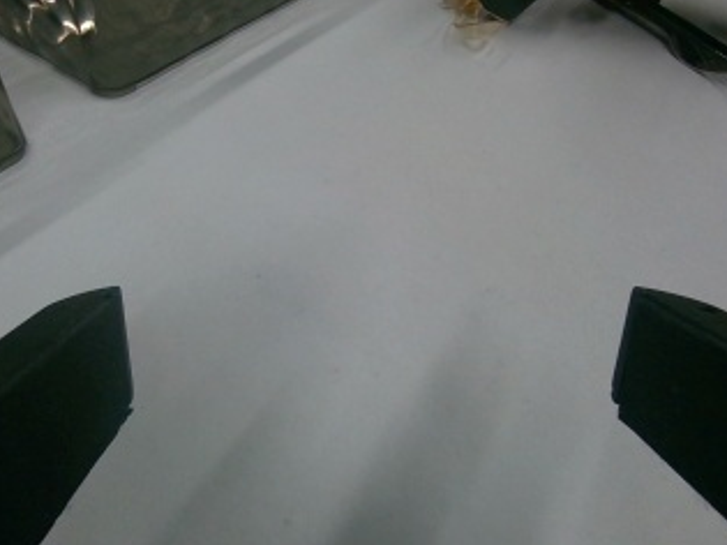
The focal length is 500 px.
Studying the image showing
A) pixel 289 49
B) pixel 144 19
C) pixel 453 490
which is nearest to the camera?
pixel 453 490

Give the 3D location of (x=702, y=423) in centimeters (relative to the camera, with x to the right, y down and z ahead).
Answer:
(4.7, 2.1, 7.4)

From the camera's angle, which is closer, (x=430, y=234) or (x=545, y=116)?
(x=430, y=234)

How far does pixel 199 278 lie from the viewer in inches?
6.12

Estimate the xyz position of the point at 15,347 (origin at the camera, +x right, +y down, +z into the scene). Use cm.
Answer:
(-4.6, 1.0, 6.2)

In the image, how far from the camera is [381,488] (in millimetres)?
129

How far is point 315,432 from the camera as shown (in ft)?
0.441

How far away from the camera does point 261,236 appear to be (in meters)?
0.170

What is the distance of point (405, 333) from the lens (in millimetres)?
158

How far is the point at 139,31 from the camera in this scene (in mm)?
189

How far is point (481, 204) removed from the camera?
20.1 cm

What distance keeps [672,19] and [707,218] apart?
0.167 meters

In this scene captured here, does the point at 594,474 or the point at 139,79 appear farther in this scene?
the point at 139,79

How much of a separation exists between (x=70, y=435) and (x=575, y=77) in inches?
11.38

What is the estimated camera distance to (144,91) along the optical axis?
204 mm

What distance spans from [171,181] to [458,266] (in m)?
0.107

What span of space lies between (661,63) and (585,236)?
169 mm

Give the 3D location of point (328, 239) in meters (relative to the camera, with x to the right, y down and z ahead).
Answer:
(-0.012, -0.012, 0.175)

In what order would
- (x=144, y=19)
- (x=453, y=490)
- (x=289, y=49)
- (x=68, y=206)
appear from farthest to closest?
(x=289, y=49), (x=144, y=19), (x=68, y=206), (x=453, y=490)

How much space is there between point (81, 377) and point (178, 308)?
0.267ft

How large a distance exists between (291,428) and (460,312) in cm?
6.7

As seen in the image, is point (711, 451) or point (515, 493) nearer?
point (711, 451)

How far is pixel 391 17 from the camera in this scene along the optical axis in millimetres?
280
